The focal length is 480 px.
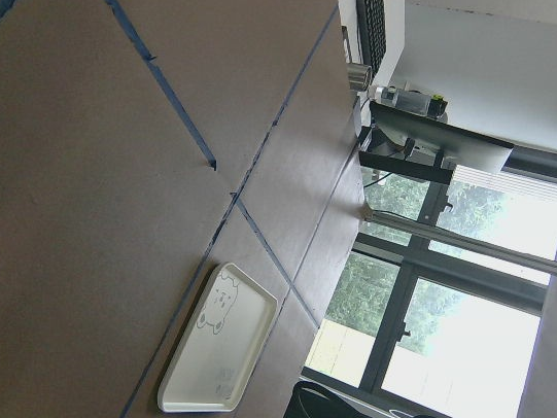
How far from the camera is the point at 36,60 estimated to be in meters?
0.35

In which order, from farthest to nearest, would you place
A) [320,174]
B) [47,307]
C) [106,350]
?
1. [320,174]
2. [106,350]
3. [47,307]

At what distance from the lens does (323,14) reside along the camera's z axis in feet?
2.61

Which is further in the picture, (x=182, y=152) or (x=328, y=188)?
(x=328, y=188)

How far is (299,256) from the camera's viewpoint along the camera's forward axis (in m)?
1.02

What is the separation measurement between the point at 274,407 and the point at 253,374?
0.839 feet

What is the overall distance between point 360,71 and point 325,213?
0.33 metres

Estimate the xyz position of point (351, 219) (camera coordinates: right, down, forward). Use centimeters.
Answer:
(21.1, 3.1, 137.4)

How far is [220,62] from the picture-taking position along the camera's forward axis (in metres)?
0.56

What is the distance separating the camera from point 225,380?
0.84 meters

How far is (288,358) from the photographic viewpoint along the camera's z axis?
117.5cm

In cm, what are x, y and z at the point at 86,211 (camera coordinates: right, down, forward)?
(-17.2, 0.2, 43.7)

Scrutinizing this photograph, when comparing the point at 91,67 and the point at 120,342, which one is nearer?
the point at 91,67

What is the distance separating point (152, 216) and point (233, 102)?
0.18 metres

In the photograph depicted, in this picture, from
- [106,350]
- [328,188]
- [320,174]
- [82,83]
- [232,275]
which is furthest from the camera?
[328,188]

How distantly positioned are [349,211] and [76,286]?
954 millimetres

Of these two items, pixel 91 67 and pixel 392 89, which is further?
pixel 392 89

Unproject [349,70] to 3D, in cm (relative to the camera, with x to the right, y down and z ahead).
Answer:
(15.4, -29.9, 103.8)

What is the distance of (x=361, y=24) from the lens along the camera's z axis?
49.08 inches

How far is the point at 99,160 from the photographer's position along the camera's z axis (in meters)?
0.43

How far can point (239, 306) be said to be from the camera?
0.81 m

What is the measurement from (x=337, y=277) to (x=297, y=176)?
0.59 metres

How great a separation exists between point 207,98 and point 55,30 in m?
0.22
